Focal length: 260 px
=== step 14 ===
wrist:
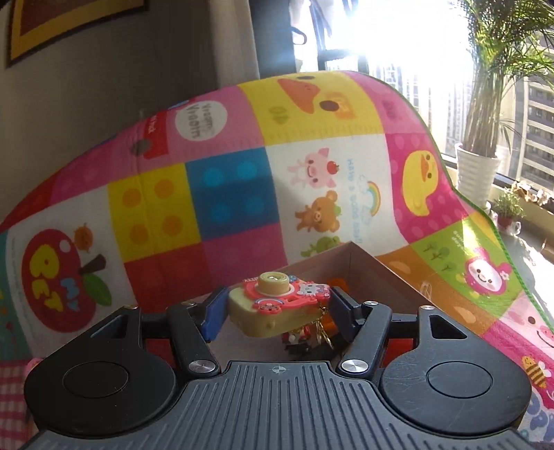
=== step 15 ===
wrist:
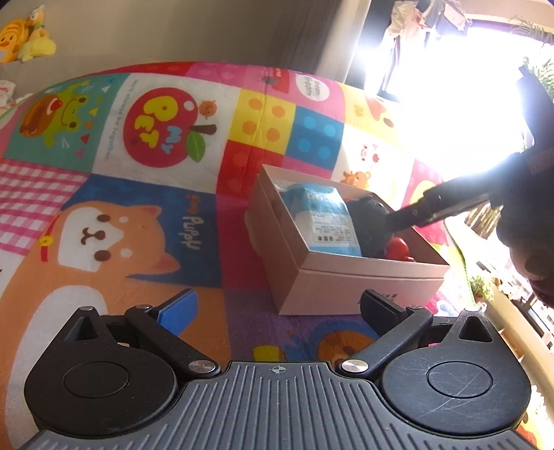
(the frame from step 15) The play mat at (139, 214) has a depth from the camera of 26.9 cm.
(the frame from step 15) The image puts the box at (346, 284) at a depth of 20.9 cm.
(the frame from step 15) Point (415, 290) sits 24.7 cm from the camera.
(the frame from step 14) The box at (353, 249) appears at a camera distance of 25.8 cm.
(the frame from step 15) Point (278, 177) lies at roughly 35.5 cm from the camera.
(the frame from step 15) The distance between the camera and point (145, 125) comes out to 33.2 cm.
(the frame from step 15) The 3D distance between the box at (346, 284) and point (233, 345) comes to 10.5 cm.
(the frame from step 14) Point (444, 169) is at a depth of 44.1 cm.
